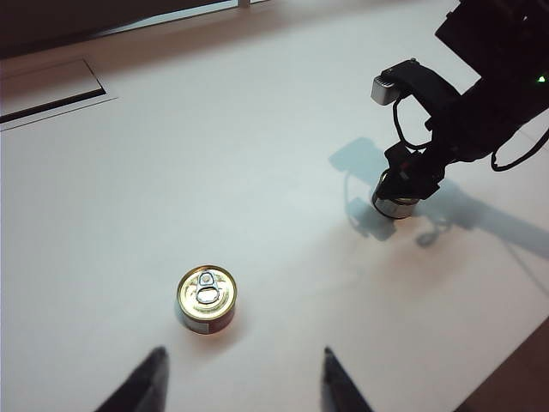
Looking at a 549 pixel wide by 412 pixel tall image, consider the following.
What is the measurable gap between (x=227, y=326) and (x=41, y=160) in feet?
1.018

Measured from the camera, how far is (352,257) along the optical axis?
1.455 feet

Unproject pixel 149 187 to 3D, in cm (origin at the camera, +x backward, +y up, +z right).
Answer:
(-46.9, 2.4, -15.9)

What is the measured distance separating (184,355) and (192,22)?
0.584m

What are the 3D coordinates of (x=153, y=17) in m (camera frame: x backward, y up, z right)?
(-0.695, 0.336, -0.228)

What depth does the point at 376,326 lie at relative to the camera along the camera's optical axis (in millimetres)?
397

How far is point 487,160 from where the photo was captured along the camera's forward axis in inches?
22.46

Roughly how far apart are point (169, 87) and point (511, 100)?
1.486ft

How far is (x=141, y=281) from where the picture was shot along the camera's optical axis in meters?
0.396

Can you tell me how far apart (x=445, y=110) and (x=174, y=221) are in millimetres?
307

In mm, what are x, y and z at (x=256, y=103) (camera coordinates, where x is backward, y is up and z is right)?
(-588, 156, -39)

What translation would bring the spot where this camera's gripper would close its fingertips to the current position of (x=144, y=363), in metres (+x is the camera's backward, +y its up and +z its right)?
(-0.256, -0.102, -0.114)

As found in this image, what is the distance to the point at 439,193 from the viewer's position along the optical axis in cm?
51.9

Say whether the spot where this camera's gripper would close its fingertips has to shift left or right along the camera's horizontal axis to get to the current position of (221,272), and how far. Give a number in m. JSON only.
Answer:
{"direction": "left", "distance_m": 0.048}

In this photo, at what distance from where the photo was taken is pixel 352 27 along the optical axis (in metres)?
0.758

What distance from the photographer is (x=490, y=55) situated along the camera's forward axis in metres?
0.310

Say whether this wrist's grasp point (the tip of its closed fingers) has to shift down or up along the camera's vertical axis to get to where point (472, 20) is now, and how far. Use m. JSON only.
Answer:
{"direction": "up", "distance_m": 0.183}

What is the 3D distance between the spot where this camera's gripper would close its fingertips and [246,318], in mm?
301

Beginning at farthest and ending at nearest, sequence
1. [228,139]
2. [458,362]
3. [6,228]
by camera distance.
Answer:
[228,139] > [6,228] > [458,362]

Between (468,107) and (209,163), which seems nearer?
(468,107)

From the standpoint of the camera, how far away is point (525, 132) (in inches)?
24.39

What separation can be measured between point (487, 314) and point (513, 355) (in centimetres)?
4.5

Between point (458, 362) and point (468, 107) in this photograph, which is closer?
point (468, 107)

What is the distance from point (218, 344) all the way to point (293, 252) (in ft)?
0.420

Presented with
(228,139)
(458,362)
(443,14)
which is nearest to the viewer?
(458,362)

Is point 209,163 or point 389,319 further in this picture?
point 209,163

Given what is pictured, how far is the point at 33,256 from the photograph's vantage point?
40.0cm
